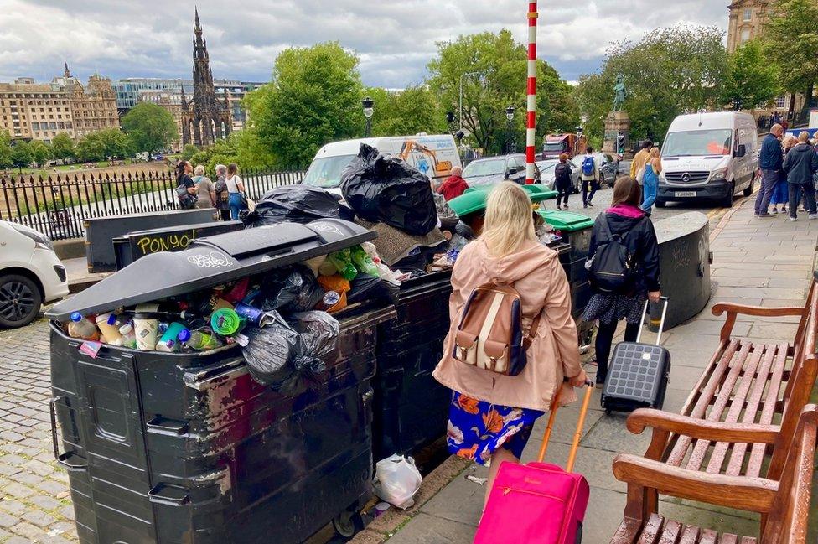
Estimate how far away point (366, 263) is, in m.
3.27
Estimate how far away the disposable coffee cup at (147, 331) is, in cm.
237.5
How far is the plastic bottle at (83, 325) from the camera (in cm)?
256.8
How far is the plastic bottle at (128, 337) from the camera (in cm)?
244.5
